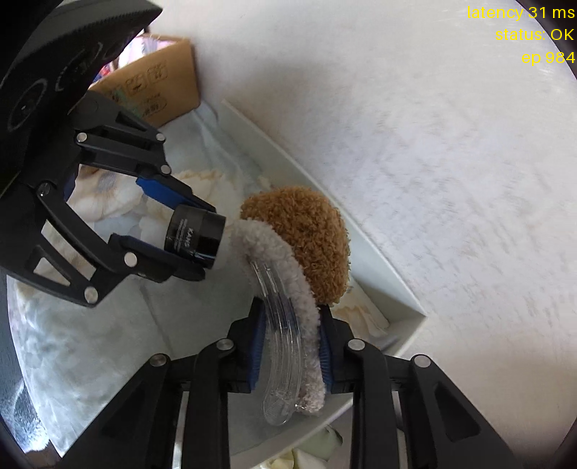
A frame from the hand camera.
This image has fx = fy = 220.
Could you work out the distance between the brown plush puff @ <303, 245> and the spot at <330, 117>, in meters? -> 0.072m
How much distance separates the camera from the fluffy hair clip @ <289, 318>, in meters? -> 0.103m
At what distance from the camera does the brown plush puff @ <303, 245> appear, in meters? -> 0.102m
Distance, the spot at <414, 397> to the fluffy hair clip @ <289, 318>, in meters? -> 0.068m
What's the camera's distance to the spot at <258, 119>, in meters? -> 0.162m
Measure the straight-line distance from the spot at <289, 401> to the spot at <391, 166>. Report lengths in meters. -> 0.135m
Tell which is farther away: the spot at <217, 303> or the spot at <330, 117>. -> the spot at <217, 303>
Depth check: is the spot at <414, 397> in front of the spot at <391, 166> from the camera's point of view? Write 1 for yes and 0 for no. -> 1
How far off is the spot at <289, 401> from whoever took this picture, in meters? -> 0.103m
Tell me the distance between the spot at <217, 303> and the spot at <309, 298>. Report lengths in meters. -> 0.079m
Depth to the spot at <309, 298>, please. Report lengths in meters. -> 0.101m
